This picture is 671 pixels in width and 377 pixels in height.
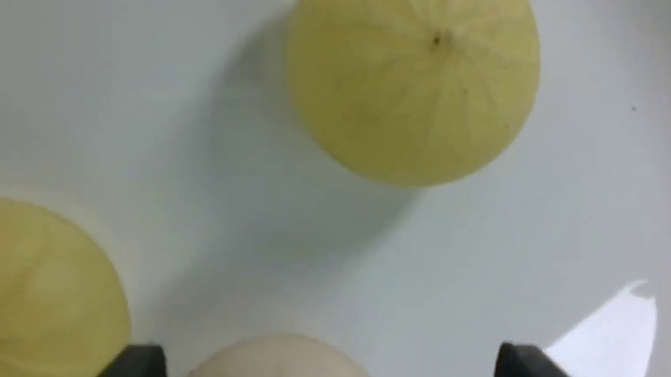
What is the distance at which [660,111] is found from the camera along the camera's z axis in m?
0.219

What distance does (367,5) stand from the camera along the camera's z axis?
151 mm

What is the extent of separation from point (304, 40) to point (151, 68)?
41 millimetres

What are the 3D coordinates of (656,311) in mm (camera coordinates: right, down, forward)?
(85, 33, 218)

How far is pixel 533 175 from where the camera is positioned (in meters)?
0.206

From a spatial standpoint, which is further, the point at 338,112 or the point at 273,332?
the point at 273,332

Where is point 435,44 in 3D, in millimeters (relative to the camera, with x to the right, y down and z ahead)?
(19, -27, 150)

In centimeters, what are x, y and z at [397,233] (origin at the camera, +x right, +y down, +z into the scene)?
(1.5, 1.1, 19.7)

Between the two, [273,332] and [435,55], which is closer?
[435,55]

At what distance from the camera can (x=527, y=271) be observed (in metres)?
0.206

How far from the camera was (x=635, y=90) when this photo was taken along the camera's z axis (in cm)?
21.7

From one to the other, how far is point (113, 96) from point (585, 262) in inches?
4.92

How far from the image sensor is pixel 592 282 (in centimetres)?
21.1

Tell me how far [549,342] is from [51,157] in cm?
13.1

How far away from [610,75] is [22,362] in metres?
0.159

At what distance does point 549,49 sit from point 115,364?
146 mm

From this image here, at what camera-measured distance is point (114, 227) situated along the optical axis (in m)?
0.179

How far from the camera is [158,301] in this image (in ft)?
0.597

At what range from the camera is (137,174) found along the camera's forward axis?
0.179 meters

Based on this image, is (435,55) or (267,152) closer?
(435,55)

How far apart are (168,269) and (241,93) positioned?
44 millimetres
